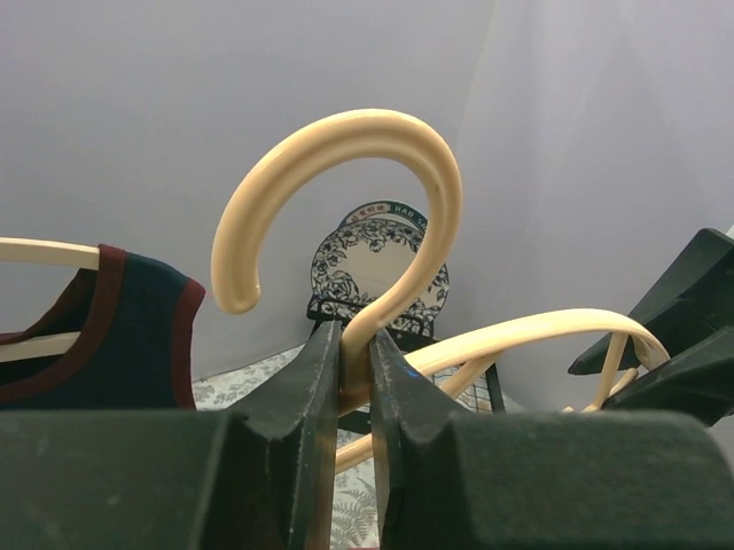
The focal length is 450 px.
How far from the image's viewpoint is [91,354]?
0.357 metres

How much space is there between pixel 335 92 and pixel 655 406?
655 millimetres

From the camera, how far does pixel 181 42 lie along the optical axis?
568 mm

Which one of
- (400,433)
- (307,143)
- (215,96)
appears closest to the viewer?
(400,433)

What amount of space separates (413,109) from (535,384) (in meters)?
0.628

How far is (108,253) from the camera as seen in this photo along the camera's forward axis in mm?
321

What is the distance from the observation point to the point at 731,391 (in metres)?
0.253

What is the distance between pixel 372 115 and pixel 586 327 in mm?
143

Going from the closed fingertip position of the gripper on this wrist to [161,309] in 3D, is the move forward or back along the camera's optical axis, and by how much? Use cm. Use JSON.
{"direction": "forward", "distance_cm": 19.8}

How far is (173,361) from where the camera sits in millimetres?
375

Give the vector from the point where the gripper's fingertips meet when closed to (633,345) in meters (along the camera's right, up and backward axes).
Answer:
(0.167, -0.022, -0.118)

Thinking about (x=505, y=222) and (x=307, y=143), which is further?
(x=505, y=222)

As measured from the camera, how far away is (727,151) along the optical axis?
62.1 cm

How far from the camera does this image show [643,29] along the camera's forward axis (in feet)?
2.177

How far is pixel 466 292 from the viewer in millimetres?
1059

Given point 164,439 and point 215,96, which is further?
point 215,96

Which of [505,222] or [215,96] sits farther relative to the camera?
[505,222]

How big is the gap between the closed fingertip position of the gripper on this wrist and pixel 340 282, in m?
0.579

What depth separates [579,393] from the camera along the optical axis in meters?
0.889

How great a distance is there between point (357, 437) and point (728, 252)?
66.7 cm

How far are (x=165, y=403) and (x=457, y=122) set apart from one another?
81.0 centimetres

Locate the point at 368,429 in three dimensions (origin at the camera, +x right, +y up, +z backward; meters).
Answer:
(0.019, -0.264, -0.790)

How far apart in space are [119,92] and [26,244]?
0.336 m

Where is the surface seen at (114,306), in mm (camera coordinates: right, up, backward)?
(-185, -21, -340)

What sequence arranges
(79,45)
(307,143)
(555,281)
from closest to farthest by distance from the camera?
1. (307,143)
2. (79,45)
3. (555,281)

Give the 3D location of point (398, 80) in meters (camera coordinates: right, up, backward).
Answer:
(0.073, 0.358, -0.808)

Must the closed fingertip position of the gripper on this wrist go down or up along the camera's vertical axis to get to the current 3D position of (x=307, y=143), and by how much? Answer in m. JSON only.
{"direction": "up", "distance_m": 0.045}
